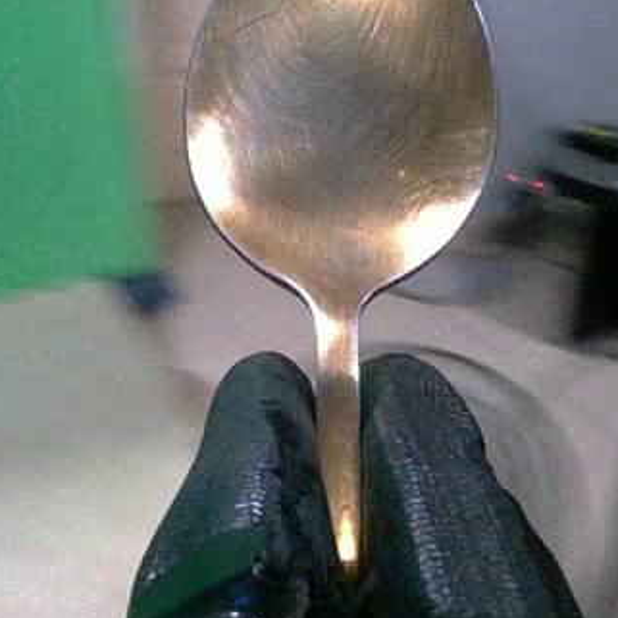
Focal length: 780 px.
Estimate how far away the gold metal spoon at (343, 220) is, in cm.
11.9
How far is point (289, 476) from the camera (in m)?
0.071
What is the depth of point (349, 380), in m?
0.102
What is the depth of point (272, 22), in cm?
11.4
